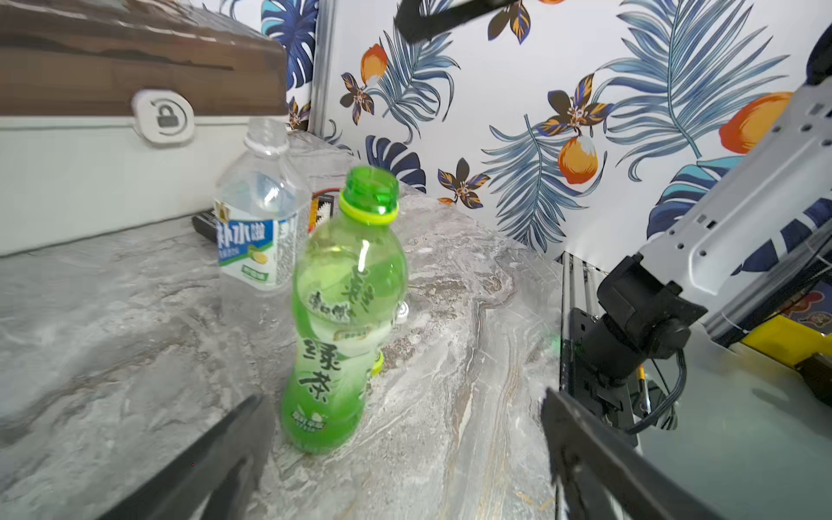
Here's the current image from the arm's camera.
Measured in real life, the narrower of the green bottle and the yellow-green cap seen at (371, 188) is the yellow-green cap.
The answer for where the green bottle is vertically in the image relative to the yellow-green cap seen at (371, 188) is down.
